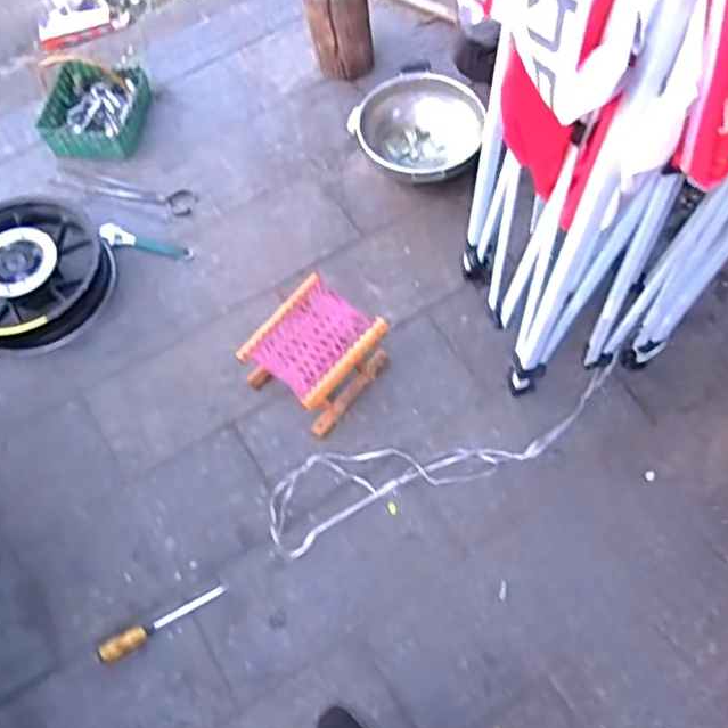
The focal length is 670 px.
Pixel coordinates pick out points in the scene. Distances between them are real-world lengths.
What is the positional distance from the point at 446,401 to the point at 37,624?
1.131 metres

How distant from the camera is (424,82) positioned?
2172 mm

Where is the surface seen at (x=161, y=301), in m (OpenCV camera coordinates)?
(-0.580, -0.178, 1.936)

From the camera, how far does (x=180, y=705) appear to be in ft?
4.838

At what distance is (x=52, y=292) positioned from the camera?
1890 millimetres

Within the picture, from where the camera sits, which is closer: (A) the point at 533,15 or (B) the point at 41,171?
(A) the point at 533,15

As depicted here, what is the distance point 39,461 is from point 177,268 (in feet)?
2.162

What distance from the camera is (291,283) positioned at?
1.994m

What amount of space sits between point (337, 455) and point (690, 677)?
957mm

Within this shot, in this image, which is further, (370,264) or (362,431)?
(370,264)

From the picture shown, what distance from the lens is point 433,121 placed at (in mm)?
2171

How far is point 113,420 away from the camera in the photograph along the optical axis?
1.746m

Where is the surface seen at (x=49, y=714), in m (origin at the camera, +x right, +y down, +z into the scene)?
(-0.696, 0.777, 1.470)

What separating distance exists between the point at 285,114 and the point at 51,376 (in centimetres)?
111.7

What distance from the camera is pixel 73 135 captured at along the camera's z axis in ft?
7.121

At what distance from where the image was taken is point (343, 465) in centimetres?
170.3

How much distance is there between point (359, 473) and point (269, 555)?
29.6cm

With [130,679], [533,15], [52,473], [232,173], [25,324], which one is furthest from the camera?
[232,173]

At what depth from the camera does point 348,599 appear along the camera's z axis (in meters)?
1.569

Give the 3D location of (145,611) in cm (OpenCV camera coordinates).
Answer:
(-51.3, 58.0, 156.5)

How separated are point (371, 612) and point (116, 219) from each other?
1.379m

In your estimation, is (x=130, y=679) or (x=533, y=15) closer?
(x=533, y=15)

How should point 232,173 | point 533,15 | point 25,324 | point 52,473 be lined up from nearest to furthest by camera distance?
point 533,15, point 52,473, point 25,324, point 232,173
